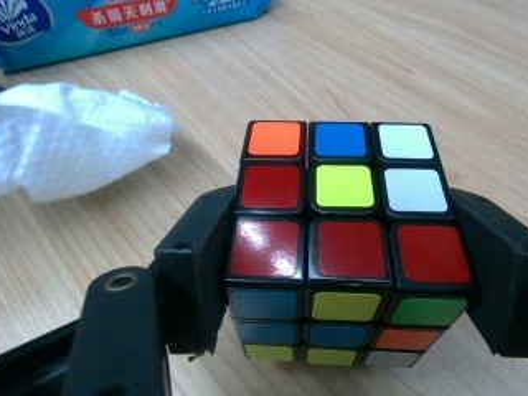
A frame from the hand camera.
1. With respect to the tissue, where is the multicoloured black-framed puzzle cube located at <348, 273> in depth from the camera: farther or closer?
closer
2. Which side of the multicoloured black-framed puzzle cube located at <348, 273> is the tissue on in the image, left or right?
left
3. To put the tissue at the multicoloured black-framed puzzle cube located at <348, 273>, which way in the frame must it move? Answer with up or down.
down
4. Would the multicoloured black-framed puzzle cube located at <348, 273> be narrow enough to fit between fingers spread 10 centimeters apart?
yes
